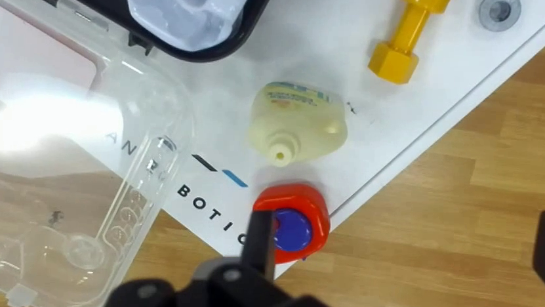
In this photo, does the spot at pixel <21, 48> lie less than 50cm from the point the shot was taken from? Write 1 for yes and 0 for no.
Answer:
1
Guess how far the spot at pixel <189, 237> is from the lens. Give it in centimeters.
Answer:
52.2cm
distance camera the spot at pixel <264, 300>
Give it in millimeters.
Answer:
104mm
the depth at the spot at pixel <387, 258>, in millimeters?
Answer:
502mm
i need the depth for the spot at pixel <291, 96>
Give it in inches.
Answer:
11.6in
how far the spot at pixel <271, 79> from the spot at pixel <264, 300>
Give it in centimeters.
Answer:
24.2cm
